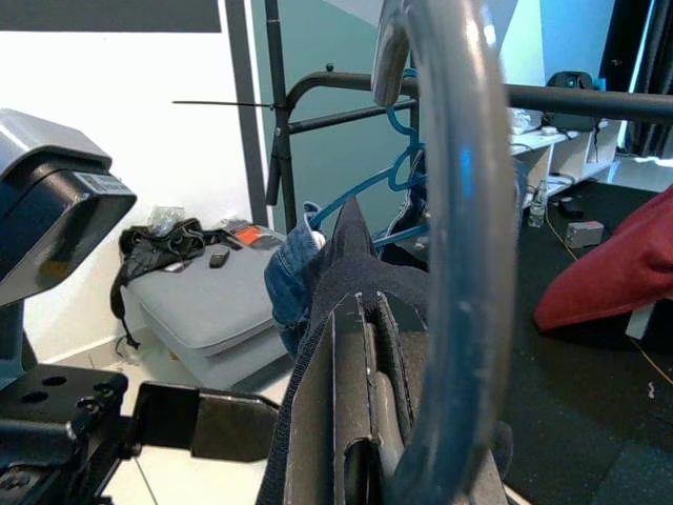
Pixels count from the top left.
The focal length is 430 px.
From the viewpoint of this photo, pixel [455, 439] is 6.0 cm away.
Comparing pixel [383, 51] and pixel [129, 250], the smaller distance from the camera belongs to pixel [383, 51].
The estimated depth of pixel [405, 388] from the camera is 6.8 cm.
